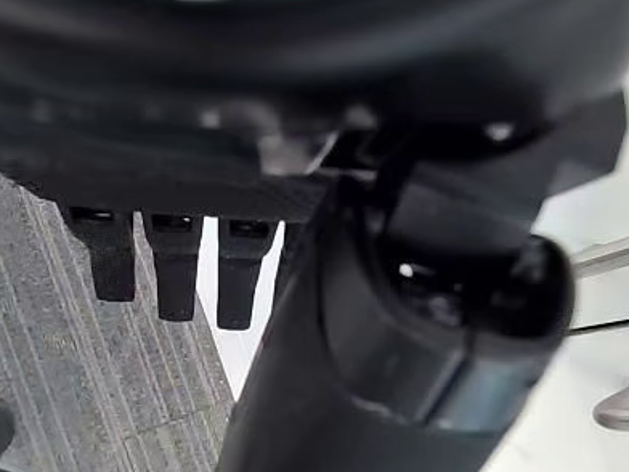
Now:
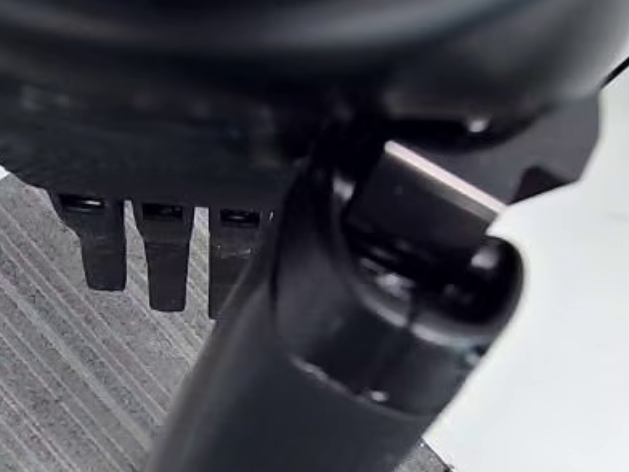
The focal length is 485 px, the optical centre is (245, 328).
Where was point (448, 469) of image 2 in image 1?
out of view
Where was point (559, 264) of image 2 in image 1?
hidden
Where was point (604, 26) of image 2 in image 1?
on the gripper
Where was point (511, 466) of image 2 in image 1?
out of view
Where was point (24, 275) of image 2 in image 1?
out of view
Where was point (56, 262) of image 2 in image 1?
out of view
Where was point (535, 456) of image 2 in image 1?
out of view
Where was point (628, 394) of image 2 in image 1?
out of view
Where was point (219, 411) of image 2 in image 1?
on the gripper
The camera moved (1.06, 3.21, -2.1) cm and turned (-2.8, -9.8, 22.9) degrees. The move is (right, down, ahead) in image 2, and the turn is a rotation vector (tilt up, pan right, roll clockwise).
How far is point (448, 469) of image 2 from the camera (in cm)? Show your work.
In image 1: out of view, so can't triangulate
Depth ≈ 65.7 cm
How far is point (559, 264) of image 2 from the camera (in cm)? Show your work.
In image 1: hidden, so can't triangulate
Depth ≈ 32.0 cm
